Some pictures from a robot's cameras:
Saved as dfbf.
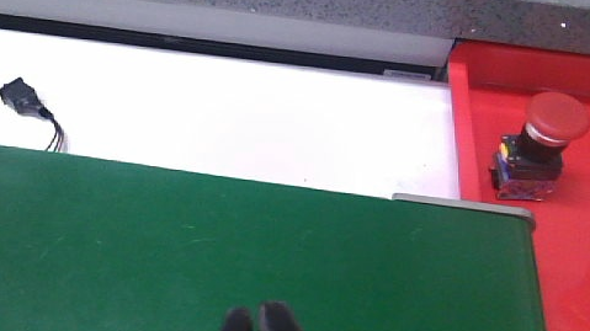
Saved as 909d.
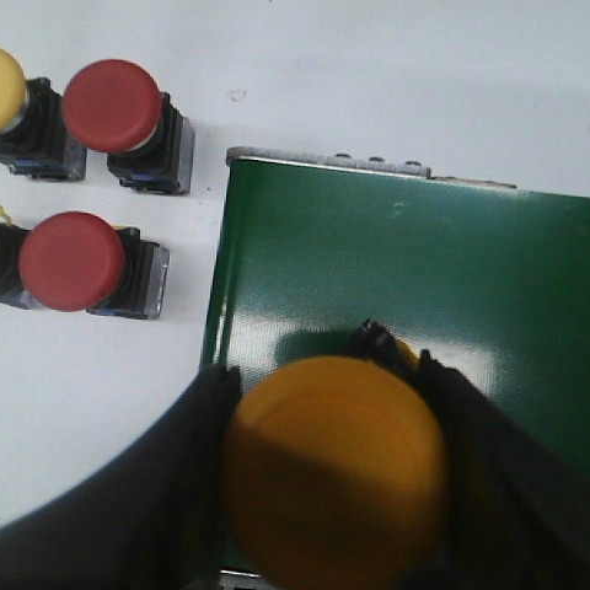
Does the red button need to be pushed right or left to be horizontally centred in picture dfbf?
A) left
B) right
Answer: A
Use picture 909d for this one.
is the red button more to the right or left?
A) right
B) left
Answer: B
